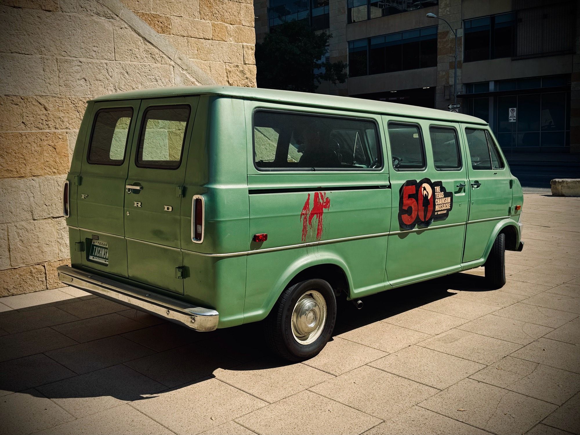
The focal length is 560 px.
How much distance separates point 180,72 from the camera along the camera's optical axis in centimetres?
787

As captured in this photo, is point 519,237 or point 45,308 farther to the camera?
point 519,237

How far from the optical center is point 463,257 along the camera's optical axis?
242 inches

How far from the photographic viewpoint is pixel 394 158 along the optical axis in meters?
5.21

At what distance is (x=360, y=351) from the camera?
4738 millimetres

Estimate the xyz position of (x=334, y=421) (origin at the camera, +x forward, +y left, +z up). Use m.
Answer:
(3.51, -0.28, -1.29)

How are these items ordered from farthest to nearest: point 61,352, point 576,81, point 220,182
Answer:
point 576,81
point 61,352
point 220,182

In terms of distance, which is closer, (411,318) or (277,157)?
(277,157)

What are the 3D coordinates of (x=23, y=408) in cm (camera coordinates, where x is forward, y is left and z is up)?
(368, 176, -126)

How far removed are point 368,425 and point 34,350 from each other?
2.92m

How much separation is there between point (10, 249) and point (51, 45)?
2417 mm

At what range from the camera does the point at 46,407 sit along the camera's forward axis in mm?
3686

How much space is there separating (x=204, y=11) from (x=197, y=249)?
19.1 ft

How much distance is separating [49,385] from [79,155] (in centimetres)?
202

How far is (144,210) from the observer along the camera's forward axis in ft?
13.9

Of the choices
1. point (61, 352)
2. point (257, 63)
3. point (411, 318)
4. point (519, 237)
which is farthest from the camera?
point (257, 63)

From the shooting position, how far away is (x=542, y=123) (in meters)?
35.2

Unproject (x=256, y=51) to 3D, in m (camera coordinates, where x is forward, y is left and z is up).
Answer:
(42.38, 2.57, 12.65)

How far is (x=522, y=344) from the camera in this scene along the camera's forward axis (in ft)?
16.0

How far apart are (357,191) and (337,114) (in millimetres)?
669

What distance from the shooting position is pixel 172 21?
8.17 meters

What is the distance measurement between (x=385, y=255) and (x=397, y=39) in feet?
124

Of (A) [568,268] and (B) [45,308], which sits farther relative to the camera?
(A) [568,268]
